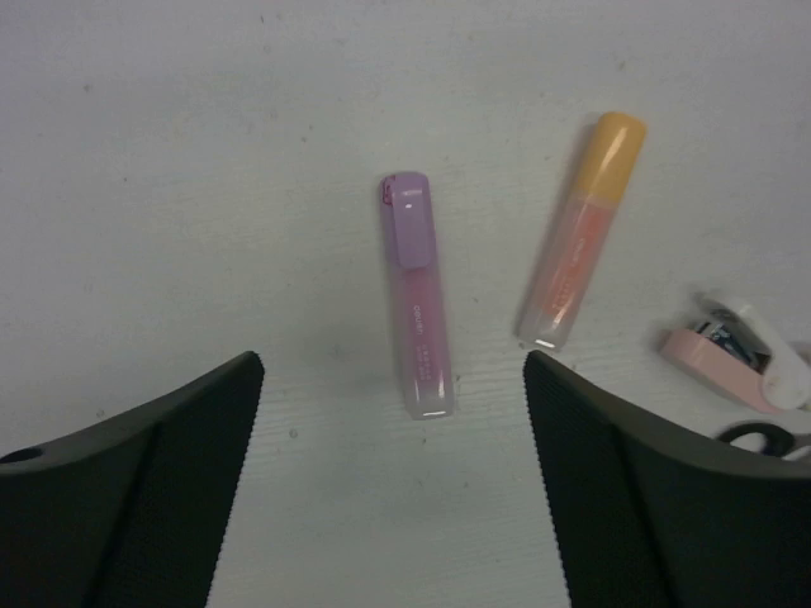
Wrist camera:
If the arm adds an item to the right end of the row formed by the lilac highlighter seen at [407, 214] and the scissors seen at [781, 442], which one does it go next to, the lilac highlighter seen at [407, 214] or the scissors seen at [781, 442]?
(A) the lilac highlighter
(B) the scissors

(B) the scissors

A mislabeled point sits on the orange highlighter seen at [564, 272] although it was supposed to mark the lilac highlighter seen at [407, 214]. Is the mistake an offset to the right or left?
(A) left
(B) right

(B) right

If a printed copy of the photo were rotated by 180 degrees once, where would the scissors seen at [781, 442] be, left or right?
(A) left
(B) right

(A) left

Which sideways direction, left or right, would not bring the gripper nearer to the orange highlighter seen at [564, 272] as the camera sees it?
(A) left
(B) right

(A) left

